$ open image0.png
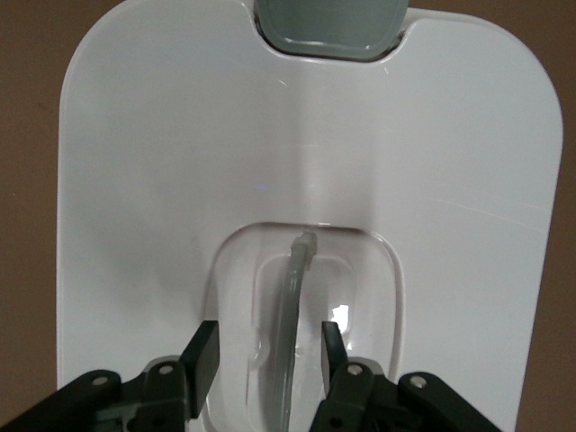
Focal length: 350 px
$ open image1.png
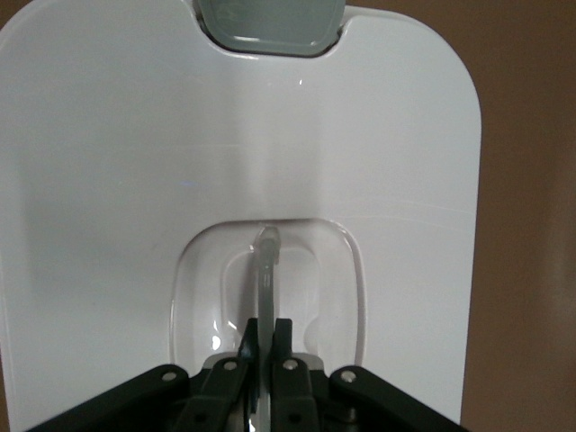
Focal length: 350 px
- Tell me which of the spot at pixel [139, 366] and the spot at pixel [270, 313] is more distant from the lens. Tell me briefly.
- The spot at pixel [139, 366], by depth.
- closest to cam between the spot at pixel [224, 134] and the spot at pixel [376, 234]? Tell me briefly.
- The spot at pixel [224, 134], by the look of it.
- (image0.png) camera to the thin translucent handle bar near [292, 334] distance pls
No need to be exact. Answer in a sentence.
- The depth is 170 millimeters.
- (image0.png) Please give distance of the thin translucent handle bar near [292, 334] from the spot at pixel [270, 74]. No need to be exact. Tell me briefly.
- Roughly 121 millimeters.
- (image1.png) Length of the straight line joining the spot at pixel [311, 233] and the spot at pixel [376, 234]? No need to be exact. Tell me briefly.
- 35 millimeters or so.
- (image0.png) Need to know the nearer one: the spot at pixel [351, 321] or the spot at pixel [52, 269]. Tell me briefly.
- The spot at pixel [351, 321], it seems.
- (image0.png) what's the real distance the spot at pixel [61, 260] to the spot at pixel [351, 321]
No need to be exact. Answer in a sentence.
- I get 143 millimeters.
